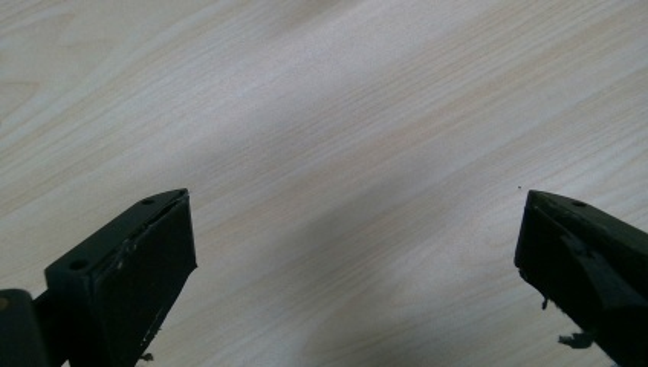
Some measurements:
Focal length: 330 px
(1) What's the camera depth reading for the spot at [578, 352] in cm? Digits only.
Solution: 14.3
(2) how much further back is the spot at [469, 254] compared to the spot at [584, 286]
Measure in cm. Digits only.
Solution: 8.7
(3) The spot at [573, 153]: more than 7 centimeters from the lens or not?
Solution: yep
